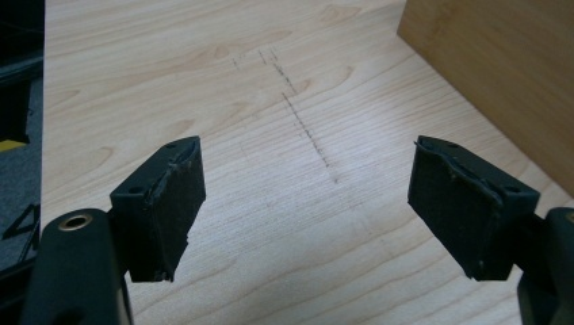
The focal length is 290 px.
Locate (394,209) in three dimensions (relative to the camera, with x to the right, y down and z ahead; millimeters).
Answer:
(55, 24, 150)

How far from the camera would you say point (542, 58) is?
141 millimetres

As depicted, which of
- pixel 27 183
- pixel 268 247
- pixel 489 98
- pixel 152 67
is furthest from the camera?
pixel 27 183

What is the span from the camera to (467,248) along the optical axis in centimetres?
7.8

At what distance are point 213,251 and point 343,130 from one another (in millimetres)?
100

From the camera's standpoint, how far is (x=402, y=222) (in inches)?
5.76

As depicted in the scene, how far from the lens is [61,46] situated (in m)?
0.231

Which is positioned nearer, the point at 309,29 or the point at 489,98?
the point at 489,98

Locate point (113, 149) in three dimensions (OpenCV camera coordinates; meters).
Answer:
(-0.105, -0.008, 0.176)

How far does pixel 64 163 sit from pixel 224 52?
0.128 meters

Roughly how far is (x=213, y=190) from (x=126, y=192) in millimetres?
89

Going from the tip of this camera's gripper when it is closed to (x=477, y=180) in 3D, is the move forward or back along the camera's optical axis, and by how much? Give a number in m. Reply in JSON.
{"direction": "back", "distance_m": 0.036}

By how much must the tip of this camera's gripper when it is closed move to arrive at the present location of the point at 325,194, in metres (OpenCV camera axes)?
(0.010, 0.015, 0.044)

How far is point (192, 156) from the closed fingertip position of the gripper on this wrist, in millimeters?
44

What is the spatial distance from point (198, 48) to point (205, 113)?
0.068 m

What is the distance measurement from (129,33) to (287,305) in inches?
9.41

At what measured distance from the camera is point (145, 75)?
0.210 m

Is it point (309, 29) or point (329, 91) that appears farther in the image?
point (309, 29)

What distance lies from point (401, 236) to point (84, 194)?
16.9 cm

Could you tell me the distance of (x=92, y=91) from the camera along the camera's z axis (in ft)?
0.665

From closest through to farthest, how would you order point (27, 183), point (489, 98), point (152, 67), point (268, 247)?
point (268, 247) → point (489, 98) → point (152, 67) → point (27, 183)

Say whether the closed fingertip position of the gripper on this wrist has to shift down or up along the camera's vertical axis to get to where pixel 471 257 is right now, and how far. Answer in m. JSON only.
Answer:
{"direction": "down", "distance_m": 0.023}

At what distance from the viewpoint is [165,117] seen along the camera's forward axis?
0.618 ft

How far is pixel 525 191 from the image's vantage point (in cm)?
6.8

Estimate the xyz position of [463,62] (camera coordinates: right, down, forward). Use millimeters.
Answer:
(110, -62, 181)

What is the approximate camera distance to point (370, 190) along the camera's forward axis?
0.156 m

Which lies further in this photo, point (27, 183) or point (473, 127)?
point (27, 183)
